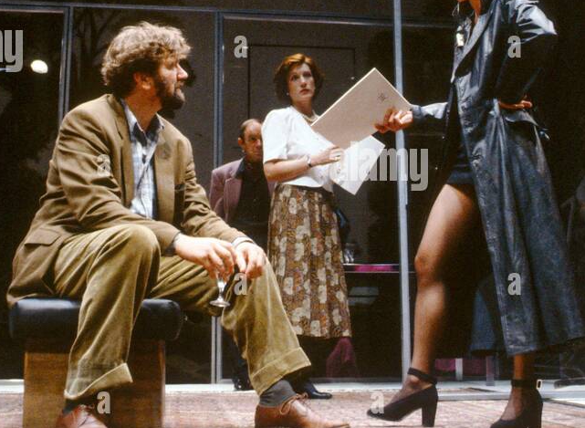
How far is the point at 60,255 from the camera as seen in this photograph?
266cm

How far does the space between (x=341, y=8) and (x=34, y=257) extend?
11.7ft

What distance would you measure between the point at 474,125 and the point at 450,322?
26.1 inches

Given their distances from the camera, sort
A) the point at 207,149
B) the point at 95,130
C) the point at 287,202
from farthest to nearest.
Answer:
the point at 207,149
the point at 287,202
the point at 95,130

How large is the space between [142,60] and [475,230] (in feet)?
4.04

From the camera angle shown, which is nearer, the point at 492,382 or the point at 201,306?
the point at 201,306

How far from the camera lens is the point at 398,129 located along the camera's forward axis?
9.89ft

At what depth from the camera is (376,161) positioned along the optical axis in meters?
5.08

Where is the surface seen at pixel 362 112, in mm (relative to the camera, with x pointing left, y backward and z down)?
(-253, -3060, -363)

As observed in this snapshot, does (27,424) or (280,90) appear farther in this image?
(280,90)

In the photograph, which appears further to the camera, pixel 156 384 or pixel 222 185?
pixel 222 185

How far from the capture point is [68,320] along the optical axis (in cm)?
262

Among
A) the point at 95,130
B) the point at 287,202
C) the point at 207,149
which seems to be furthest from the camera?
the point at 207,149

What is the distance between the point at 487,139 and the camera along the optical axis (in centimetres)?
276

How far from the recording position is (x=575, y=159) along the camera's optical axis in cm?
452

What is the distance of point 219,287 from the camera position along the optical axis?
9.12 feet

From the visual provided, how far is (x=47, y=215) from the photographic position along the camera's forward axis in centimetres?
277

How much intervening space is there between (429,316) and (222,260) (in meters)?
0.78

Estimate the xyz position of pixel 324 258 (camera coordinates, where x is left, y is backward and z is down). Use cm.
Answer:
(-17, -451, 23)

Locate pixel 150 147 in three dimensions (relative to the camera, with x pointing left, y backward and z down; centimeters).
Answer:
(46, -287, -22)

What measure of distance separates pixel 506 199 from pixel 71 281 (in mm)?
1353

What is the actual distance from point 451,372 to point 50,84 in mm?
3026

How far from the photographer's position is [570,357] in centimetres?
485
